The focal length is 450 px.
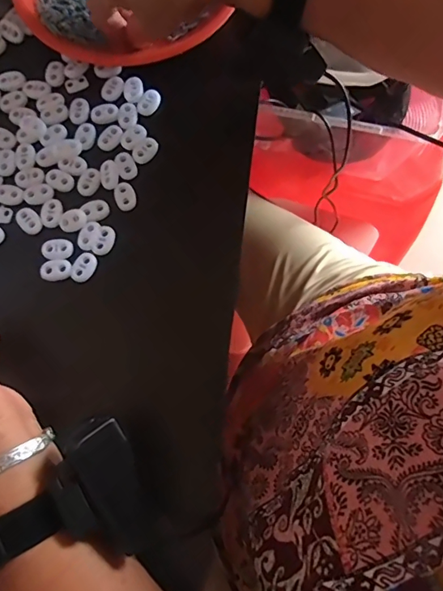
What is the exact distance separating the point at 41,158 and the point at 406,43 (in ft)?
0.901

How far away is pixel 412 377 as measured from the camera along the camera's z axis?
0.692 feet

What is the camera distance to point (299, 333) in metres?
0.408

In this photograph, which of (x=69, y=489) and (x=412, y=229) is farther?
(x=412, y=229)

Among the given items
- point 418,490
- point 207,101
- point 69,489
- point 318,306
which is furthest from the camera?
point 318,306

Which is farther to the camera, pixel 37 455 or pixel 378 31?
pixel 378 31

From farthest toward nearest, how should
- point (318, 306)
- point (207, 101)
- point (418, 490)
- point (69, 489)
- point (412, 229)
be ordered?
point (412, 229) → point (318, 306) → point (207, 101) → point (69, 489) → point (418, 490)

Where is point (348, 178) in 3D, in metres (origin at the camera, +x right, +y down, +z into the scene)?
(0.186, -0.171, 0.651)

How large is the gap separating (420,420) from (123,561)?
0.175 m

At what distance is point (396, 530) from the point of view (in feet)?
0.632

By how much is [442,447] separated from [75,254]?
0.864 feet

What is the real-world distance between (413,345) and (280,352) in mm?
185

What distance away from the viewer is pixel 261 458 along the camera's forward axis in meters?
0.329

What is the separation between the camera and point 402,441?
0.672ft

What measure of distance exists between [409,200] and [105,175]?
0.471 metres

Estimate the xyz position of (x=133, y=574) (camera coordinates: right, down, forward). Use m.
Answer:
(-0.049, 0.155, 0.255)

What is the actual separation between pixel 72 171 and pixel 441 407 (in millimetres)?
295

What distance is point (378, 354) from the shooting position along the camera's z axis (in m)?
0.237

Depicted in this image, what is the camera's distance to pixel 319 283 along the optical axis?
0.518 m

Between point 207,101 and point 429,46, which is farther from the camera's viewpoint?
point 207,101

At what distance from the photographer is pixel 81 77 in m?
0.366

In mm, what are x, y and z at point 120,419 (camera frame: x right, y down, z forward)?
(-78, 96, 353)

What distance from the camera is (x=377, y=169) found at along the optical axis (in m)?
0.654
